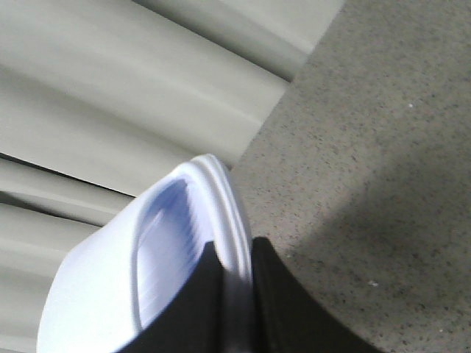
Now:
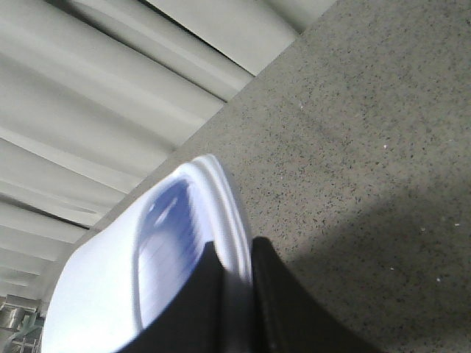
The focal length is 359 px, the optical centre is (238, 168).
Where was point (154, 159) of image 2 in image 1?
hidden
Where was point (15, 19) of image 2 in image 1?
out of view
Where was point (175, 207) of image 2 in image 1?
moved
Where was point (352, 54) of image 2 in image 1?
[272, 192]
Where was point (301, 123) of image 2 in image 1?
hidden
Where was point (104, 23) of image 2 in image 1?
[40, 204]
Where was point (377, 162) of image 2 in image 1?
hidden
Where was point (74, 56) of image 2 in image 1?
[13, 242]
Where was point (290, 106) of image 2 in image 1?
hidden
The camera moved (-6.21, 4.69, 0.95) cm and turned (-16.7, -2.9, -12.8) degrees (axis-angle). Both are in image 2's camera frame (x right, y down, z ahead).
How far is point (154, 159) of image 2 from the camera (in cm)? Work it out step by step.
Same point in image 1: hidden, so can't triangulate
Depth ≈ 76.1 cm
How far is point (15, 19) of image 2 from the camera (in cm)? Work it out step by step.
Same point in image 1: out of view, so can't triangulate
Depth ≈ 52.0 cm
